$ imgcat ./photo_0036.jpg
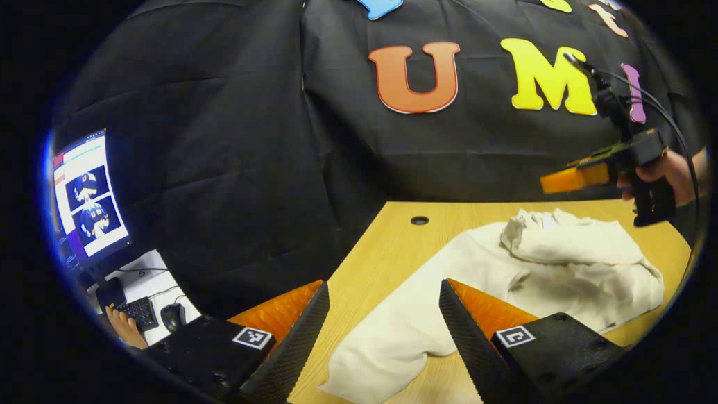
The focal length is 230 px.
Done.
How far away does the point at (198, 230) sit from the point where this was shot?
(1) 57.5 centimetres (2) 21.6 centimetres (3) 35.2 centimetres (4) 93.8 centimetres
(1)
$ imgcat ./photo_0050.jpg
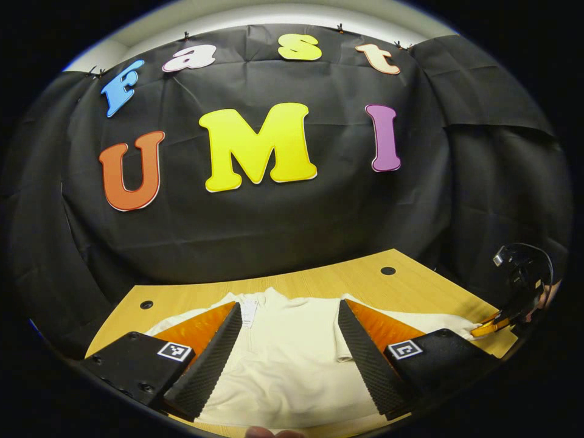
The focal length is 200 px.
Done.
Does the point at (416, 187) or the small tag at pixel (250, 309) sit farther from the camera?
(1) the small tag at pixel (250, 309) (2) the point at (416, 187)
(2)
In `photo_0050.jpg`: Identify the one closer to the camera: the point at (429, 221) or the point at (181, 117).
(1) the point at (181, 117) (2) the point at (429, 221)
(1)
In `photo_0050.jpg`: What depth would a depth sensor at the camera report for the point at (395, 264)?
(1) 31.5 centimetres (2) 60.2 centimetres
(2)
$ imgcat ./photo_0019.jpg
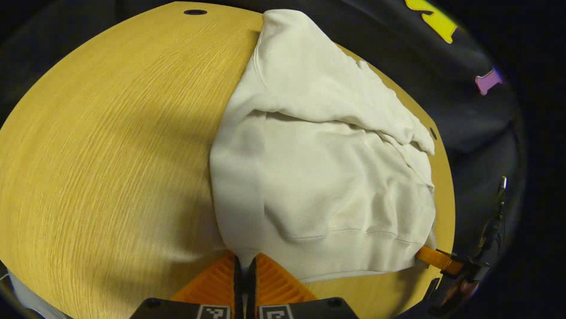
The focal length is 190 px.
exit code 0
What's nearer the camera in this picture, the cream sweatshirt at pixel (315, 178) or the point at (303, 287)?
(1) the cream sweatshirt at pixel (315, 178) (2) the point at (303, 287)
(2)
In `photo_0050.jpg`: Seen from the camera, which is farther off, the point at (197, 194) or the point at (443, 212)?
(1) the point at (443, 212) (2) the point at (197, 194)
(1)
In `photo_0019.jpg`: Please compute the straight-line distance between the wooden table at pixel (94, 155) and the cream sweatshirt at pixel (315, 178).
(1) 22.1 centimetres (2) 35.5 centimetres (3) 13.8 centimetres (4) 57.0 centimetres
(1)
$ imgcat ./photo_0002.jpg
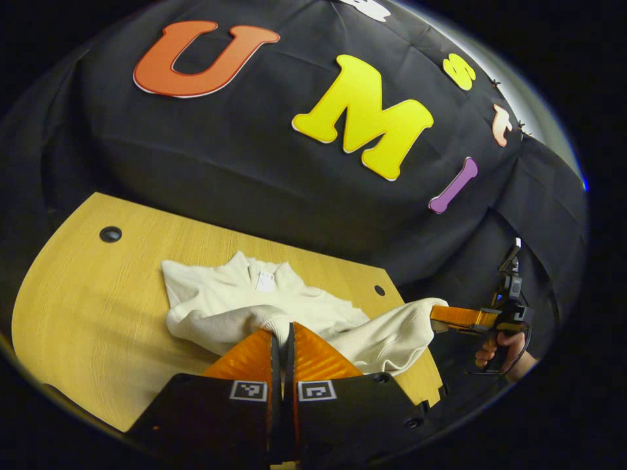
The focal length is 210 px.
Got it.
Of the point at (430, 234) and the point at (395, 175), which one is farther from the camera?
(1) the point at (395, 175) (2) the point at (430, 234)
(2)
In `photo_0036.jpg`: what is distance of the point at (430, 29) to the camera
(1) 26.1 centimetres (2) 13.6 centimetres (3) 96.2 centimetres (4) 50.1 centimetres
(4)
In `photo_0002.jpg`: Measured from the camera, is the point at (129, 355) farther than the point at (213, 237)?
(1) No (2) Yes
(1)
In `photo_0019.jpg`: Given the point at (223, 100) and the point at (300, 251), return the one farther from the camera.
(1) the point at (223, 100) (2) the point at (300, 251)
(1)
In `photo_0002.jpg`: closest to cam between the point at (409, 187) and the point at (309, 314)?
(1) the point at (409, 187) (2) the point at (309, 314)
(2)
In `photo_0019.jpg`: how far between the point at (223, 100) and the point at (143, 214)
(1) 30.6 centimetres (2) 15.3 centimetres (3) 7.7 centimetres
(2)
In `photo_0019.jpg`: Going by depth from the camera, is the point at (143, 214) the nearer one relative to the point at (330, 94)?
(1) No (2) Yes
(2)
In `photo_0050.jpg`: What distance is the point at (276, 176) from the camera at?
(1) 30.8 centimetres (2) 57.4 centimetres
(2)
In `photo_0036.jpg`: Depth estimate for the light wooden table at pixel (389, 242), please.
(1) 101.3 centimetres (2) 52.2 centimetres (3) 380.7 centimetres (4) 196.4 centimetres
(2)
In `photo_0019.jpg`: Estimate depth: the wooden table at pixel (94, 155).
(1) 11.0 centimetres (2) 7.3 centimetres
(1)
